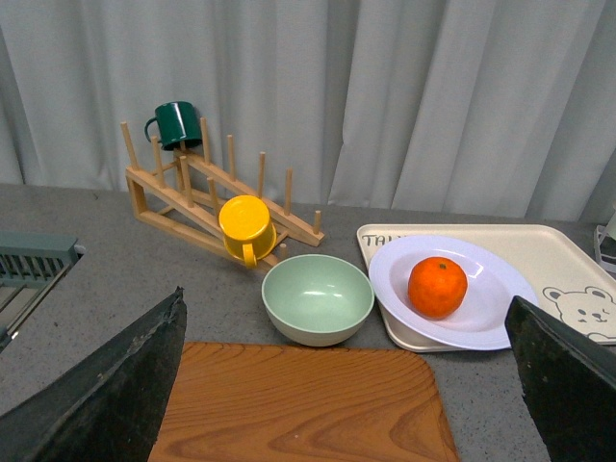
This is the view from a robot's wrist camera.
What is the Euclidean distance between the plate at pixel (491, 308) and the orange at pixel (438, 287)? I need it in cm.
about 11.9 cm

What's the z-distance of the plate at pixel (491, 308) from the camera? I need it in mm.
about 528 mm

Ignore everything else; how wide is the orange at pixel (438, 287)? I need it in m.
about 0.071 m

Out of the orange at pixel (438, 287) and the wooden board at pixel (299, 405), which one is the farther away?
the orange

